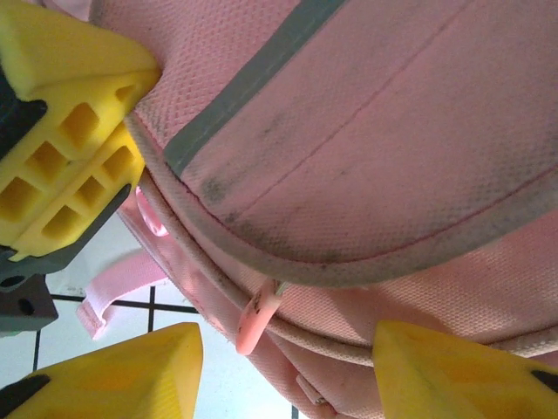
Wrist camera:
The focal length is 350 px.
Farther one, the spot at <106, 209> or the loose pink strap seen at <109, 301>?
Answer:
The loose pink strap seen at <109, 301>
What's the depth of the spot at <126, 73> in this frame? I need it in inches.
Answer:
About 3.4 in
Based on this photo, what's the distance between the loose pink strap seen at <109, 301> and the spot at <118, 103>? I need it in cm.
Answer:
About 18.4 cm
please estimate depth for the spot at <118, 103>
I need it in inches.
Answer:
About 3.5 in
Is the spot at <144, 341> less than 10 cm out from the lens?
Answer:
Yes
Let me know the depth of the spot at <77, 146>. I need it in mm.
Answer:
About 85 mm
